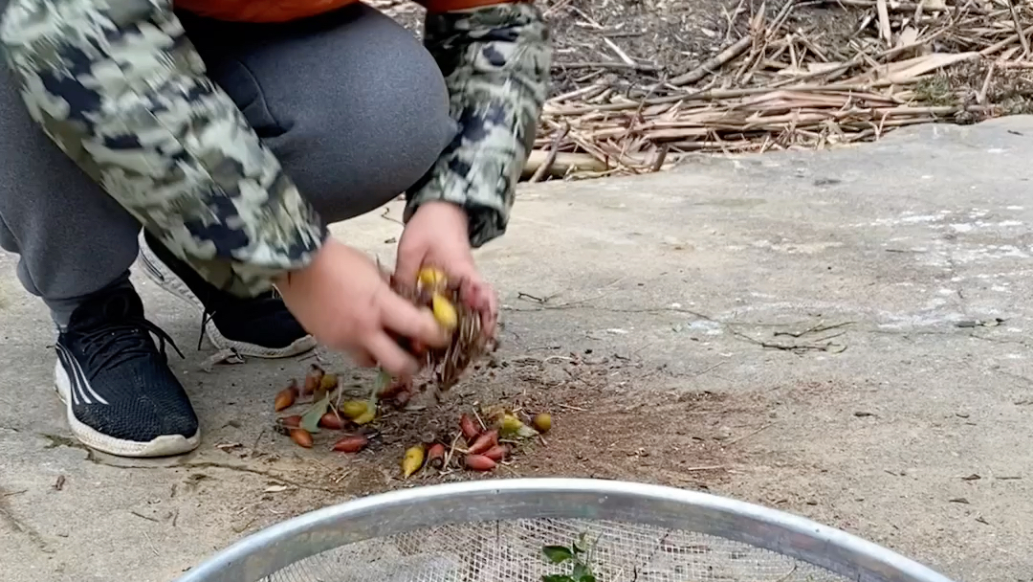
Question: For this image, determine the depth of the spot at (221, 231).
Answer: Approximately 126.3 centimetres

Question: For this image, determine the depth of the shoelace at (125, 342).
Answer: Approximately 171.0 centimetres

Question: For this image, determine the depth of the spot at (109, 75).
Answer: Approximately 122.8 centimetres

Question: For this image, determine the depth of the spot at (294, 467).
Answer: Approximately 163.2 centimetres

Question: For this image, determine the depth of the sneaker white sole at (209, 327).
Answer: Approximately 189.3 centimetres

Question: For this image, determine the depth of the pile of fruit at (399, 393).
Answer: Approximately 169.0 centimetres

